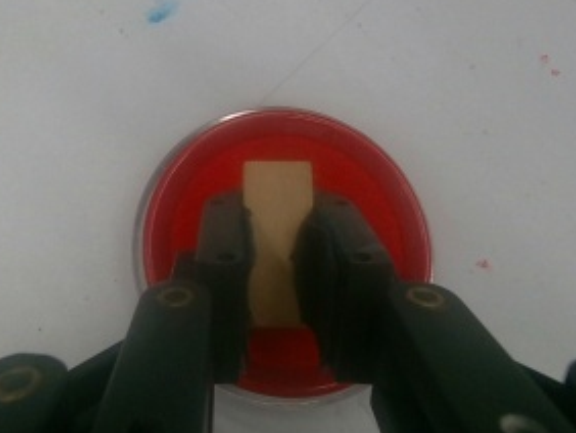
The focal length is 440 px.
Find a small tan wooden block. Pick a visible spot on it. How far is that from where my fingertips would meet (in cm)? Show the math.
Where the fingertips would meet: pixel (273, 250), depth: about 11.2 cm
Small tan wooden block: pixel (276, 180), depth: about 9.5 cm
Forward = object depth - fingertip depth = 9.5 - 11.2 = -1.7 cm
Right of the fingertips: about -0.1 cm
Down from the fingertips: about -1.6 cm
Distance = sqrt(forward^2 + right^2 + down^2) = sqrt((-1.7)^2 + (-0.1)^2 + (-1.6)^2) = 2.3 cm
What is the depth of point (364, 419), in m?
0.12
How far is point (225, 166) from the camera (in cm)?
12.0
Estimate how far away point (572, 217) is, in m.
0.14
